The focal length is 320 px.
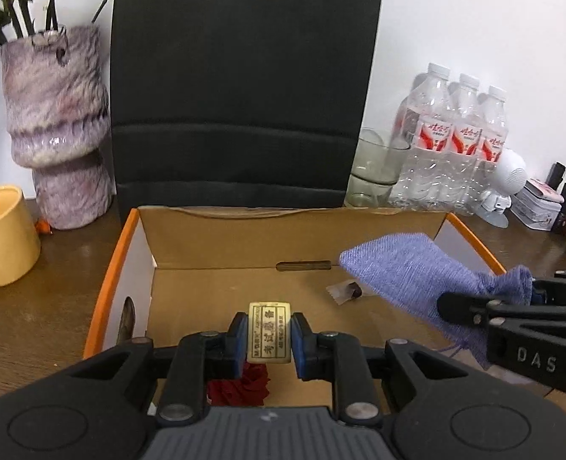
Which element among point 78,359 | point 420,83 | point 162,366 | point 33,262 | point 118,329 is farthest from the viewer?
point 420,83

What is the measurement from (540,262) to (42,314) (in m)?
0.693

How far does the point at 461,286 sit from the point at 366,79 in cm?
21.2

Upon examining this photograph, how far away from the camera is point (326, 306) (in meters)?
0.290

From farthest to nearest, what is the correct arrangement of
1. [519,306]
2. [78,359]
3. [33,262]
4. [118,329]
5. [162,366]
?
[33,262], [78,359], [118,329], [519,306], [162,366]

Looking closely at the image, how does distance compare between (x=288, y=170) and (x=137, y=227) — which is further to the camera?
(x=288, y=170)

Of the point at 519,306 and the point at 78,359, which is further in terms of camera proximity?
the point at 78,359

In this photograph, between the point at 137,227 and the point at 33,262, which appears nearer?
the point at 137,227

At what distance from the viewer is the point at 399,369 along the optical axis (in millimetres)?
79

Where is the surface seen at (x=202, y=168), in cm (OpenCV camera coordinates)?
(-8.4, -6.5, 32.0)

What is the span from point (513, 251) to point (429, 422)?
0.511 m

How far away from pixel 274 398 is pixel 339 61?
296 millimetres

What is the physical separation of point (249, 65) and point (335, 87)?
8.4cm

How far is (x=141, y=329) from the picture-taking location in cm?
22.4

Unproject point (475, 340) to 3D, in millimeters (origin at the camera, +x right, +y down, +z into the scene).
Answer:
(118, 66, 159)

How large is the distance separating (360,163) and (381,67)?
0.147m

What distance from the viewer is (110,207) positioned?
1.257ft

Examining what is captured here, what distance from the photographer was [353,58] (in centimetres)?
26.7

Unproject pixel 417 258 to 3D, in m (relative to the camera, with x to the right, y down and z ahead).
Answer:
(0.091, 0.018, 0.200)

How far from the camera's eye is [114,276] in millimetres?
189

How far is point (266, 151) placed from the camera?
1.044 feet

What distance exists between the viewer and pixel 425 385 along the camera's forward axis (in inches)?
2.60

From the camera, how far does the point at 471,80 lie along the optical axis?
1.209ft
